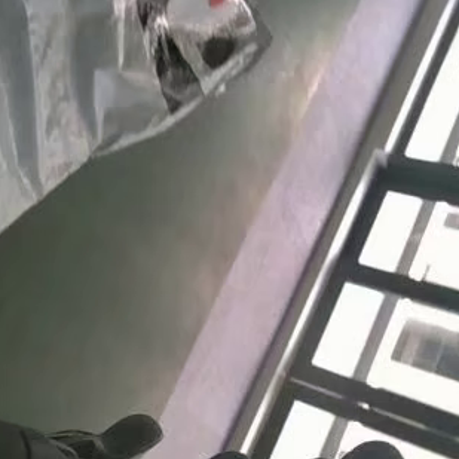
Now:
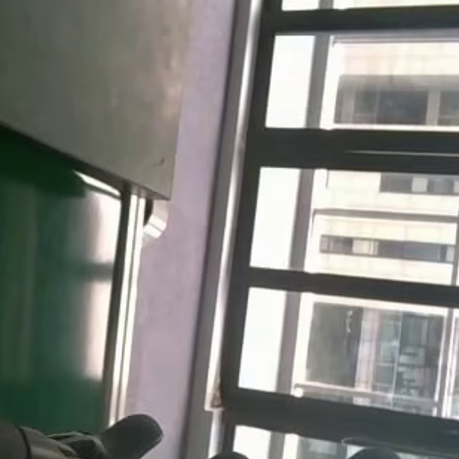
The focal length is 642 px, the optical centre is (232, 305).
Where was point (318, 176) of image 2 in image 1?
[351, 427]
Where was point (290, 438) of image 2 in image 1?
out of view
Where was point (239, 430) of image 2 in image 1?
out of view
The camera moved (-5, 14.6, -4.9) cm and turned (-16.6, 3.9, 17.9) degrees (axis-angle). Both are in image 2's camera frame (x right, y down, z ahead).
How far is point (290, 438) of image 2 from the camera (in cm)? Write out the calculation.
Match in image 1: out of view, so can't triangulate
Estimated depth ≈ 263.6 cm
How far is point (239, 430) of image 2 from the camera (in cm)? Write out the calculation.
Match in image 1: out of view, so can't triangulate
Estimated depth ≈ 269.8 cm
